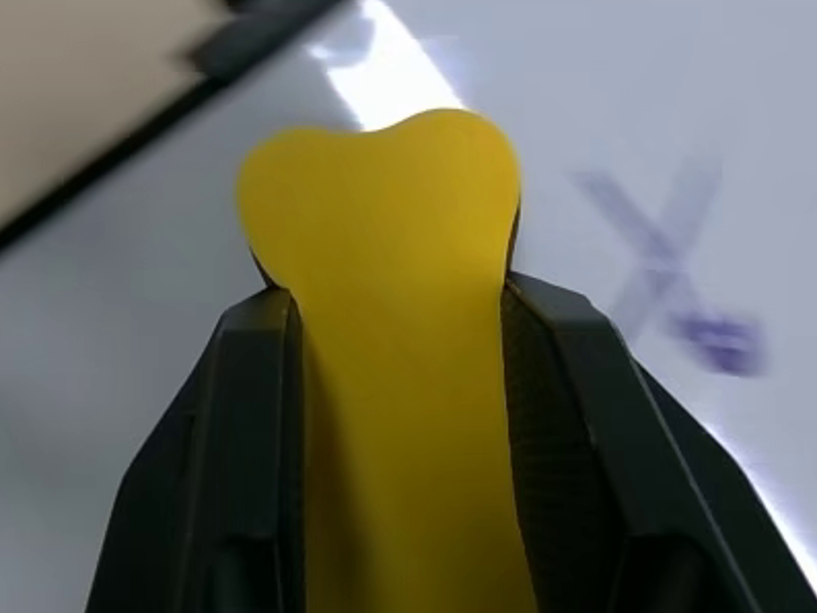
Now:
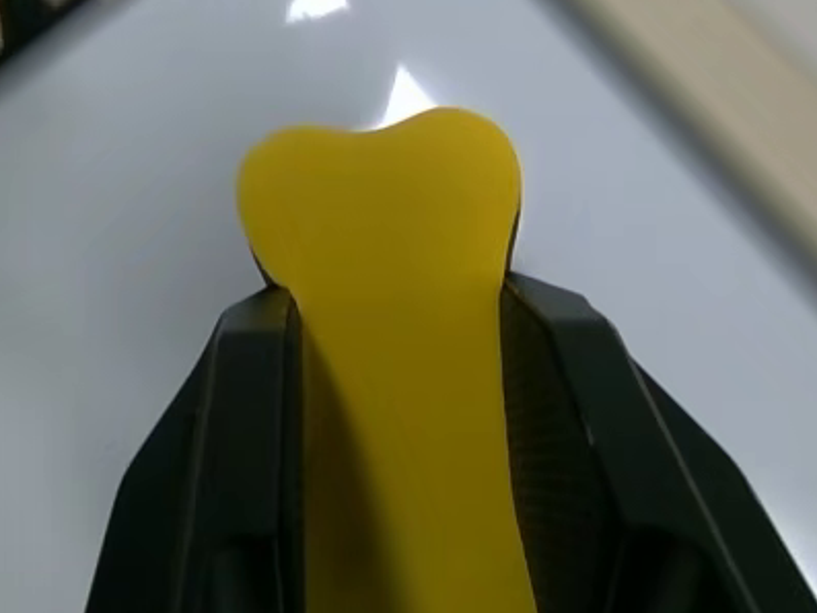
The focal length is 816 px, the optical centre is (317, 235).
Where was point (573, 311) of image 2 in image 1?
on the gripper
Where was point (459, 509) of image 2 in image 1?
moved
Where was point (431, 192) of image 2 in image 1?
moved
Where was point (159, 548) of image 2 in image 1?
on the gripper
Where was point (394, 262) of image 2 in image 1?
moved
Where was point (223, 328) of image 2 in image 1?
on the gripper
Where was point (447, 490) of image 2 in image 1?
moved
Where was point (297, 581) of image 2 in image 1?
on the gripper
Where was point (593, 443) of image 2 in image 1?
on the gripper
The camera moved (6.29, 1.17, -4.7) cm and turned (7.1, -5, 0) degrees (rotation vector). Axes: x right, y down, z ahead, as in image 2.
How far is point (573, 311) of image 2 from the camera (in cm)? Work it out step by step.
Same point in image 1: it moves with the camera, so can't triangulate
Depth ≈ 8.6 cm
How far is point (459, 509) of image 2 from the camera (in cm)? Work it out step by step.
Same point in image 1: it moved, so can't triangulate
Depth ≈ 9.2 cm
